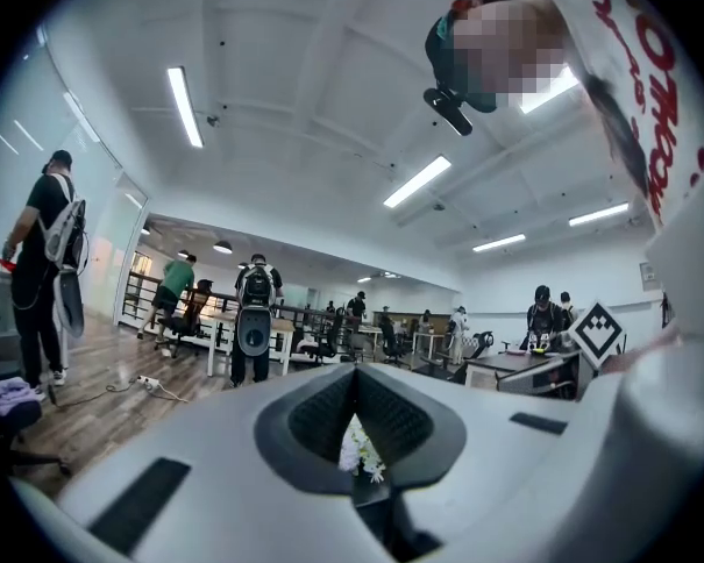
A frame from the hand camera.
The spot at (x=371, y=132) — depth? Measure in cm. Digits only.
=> 225.3
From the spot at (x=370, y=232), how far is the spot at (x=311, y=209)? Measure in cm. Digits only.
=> 141.2
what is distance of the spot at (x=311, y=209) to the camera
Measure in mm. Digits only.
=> 3420
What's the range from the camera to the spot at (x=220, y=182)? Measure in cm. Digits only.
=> 270.3
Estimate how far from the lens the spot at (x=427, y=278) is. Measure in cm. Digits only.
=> 449.5
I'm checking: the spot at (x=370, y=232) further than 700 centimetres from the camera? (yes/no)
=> No
